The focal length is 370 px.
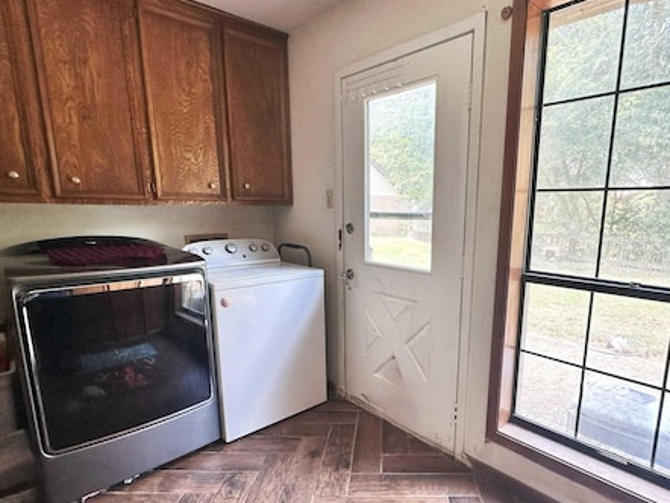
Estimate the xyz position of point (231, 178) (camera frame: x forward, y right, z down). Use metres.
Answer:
(2.44, -0.59, -0.43)

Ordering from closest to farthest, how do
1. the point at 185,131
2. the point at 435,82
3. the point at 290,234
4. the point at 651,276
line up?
the point at 651,276 < the point at 435,82 < the point at 185,131 < the point at 290,234

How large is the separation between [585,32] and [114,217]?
2488 mm

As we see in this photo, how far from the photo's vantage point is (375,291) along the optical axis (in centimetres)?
211

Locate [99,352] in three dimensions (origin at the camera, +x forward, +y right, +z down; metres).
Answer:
(1.71, -0.96, 0.44)

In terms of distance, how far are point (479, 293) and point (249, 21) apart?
82.2 inches

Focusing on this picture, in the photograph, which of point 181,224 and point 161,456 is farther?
point 181,224

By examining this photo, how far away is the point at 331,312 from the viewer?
2471 mm

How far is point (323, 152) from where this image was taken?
2391mm

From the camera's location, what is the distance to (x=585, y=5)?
4.19ft

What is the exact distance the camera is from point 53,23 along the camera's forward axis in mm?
1945

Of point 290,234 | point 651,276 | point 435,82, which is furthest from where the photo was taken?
point 290,234

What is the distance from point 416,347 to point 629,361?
3.17 ft

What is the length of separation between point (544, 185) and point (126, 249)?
1954mm

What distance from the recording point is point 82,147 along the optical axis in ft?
6.64

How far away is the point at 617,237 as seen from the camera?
1195mm

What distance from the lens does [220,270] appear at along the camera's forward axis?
2292 mm

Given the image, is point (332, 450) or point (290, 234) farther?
point (290, 234)

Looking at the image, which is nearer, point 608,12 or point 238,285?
point 608,12

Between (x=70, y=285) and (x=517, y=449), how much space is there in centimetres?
194

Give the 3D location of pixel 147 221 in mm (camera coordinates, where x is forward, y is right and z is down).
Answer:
(2491, -1095, -157)

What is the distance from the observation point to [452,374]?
1.71 meters

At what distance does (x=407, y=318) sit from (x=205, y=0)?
201cm
